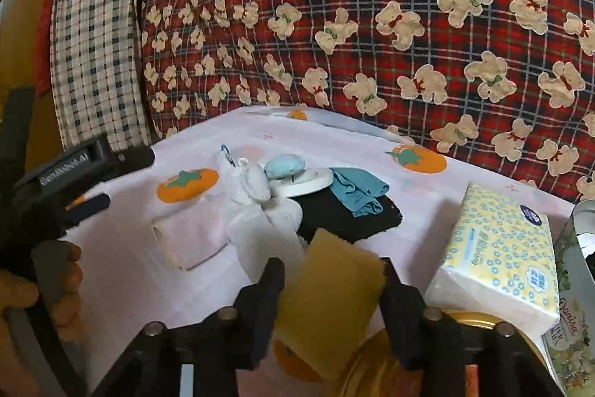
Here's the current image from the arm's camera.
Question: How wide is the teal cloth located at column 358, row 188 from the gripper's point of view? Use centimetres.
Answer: 5.0cm.

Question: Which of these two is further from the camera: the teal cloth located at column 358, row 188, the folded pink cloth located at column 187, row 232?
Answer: The teal cloth.

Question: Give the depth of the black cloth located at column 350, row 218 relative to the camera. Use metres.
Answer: 0.219m.

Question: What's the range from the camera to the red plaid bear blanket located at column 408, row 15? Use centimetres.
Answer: 27.5cm.

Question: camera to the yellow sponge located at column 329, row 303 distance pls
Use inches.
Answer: 4.1in.

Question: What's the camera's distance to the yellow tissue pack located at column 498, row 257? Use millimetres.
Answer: 131mm.

